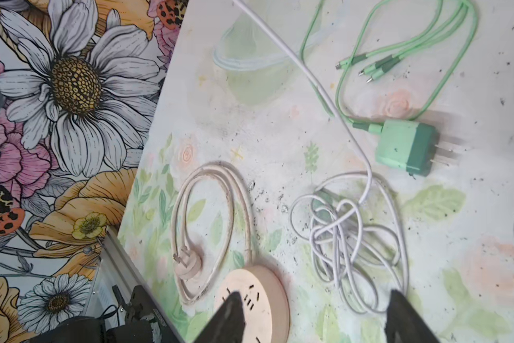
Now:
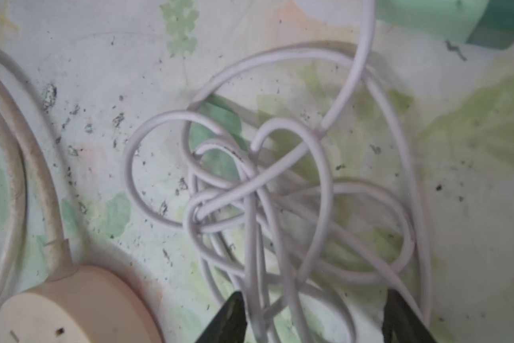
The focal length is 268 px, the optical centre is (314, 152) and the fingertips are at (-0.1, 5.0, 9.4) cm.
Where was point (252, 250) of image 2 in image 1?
[335, 252]
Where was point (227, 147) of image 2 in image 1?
[327, 208]
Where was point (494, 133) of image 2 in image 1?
[427, 207]
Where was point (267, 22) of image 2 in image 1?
[344, 161]
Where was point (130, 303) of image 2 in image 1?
[277, 283]
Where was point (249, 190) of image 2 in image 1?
[334, 225]
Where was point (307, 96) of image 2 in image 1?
[359, 190]
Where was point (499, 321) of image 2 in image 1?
[437, 288]
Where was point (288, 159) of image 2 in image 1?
[348, 214]
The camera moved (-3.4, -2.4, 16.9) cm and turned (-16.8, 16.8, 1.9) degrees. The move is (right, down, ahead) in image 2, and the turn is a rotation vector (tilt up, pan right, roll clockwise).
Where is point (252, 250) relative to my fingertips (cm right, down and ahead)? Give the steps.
Match in image 1: (335, 252)
Lens distortion: small, but non-square pixels can throw off triangulation
Estimated depth ≈ 9.5 cm
Right of the camera ≈ -2.2 cm
Down from the camera ≈ 3.2 cm
From the fingertips = (right, down, depth) - fingertips = (-2.2, 3.2, 9.5) - (-0.1, 5.0, 9.4) = (-2.1, -1.8, 0.1) cm
Is that point where the fingertips would close? maybe
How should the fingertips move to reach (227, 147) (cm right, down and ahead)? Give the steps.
Match in image 1: (327, 208)
Lens distortion: small
Without the rotation = (327, 208) rotated by (16.8, -16.8, -1.9) degrees = (248, 129)
Parallax in x = 248 - 227 = 21 px
Pixels from centre = 248 - 314 = -66 px
Depth = (focal length × move right - pixels from centre × move ahead) / parallax = (268 × (-3.4) - (-66) × 16.9) / 21 = (-911.2 - (-1115.4)) / 21 = 204.2 / 21 = 9.7 cm
Right of the camera = (x - centre x) × depth / focal length = (227 - 314) × 9.7 / 268 = -3.1 cm
Down from the camera = (y - centre y) × depth / focal length = (147 - 152) × 9.7 / 268 = -0.2 cm
From the fingertips = (right, down, depth) - fingertips = (-3.1, -0.2, 9.7) - (-0.1, 5.0, 9.4) = (-3.0, -5.2, 0.3) cm
Is that point where the fingertips would close? no
